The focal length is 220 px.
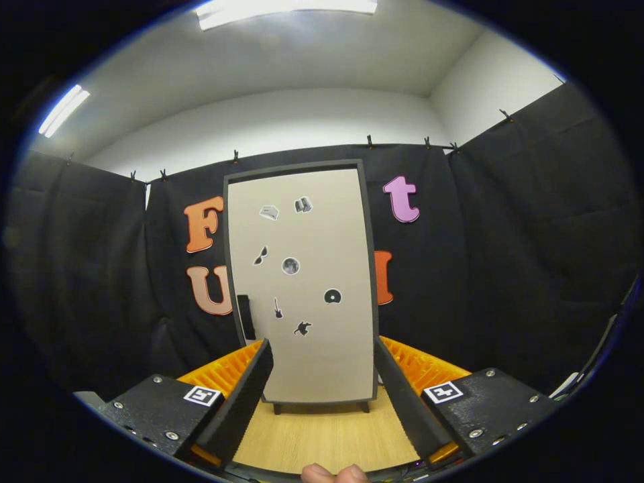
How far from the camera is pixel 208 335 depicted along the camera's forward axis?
3.191 ft

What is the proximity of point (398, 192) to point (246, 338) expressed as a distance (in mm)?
1054

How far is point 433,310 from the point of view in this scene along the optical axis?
1.032 metres

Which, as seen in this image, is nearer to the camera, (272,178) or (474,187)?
(272,178)

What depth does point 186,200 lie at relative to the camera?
1.060m

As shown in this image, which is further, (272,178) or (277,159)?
(277,159)

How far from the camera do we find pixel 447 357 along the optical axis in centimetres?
99.1

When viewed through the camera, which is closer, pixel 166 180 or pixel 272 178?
pixel 272 178

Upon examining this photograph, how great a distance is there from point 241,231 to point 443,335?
1204 millimetres

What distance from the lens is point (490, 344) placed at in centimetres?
79.8

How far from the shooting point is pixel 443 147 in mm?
1086

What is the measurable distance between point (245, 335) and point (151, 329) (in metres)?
0.838

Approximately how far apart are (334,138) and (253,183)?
1.014 meters

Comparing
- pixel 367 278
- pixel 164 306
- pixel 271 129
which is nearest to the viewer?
pixel 367 278

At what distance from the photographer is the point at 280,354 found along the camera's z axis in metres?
0.501

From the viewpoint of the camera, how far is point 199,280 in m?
1.005

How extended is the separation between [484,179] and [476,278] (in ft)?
2.034

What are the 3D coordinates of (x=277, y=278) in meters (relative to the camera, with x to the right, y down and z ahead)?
(-0.108, 0.101, 0.519)

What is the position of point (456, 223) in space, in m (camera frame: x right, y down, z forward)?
(0.744, -0.125, 1.054)

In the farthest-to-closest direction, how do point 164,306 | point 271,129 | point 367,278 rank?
point 271,129, point 164,306, point 367,278

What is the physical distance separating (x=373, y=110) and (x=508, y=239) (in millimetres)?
1374

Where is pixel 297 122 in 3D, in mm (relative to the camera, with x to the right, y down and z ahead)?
(-169, -965, 1331)

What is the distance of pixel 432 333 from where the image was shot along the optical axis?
3.341 feet
